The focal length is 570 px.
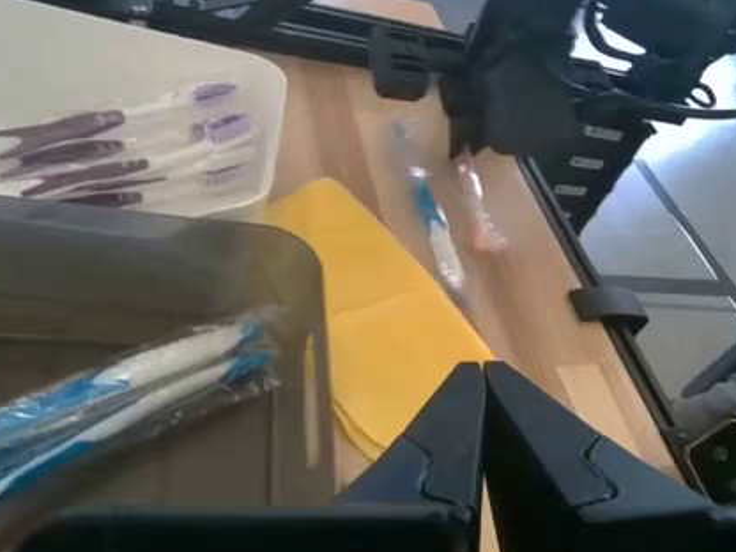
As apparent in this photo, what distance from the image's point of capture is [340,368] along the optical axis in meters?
0.303

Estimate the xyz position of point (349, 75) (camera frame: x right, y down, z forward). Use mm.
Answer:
(-15, -182, 524)

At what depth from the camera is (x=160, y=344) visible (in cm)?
25.4

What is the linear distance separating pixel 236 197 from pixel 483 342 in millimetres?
167

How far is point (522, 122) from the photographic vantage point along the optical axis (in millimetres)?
358

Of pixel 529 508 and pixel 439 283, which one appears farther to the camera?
pixel 439 283

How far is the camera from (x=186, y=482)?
0.821 ft

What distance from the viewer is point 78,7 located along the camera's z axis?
447 millimetres

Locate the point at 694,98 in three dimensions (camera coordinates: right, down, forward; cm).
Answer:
(38.0, -20.8, 62.4)

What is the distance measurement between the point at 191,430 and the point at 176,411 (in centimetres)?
1.8

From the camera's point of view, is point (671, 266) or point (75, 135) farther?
point (671, 266)

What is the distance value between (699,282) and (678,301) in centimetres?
19.3

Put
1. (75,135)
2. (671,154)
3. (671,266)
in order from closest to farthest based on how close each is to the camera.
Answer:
(75,135)
(671,266)
(671,154)

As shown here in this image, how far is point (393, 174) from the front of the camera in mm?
438

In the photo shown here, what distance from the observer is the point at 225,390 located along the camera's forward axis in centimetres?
26.3

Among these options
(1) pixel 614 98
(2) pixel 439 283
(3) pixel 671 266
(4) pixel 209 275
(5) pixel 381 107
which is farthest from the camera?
(3) pixel 671 266

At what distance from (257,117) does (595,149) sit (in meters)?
0.454

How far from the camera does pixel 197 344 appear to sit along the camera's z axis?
0.256 m

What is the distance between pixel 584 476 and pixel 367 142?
1.374 feet

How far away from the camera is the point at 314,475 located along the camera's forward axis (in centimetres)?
20.4

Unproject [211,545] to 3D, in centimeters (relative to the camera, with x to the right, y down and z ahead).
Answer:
(-0.9, 1.6, 3.5)

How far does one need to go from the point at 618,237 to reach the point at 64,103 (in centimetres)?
193.1

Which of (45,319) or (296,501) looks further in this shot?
(45,319)
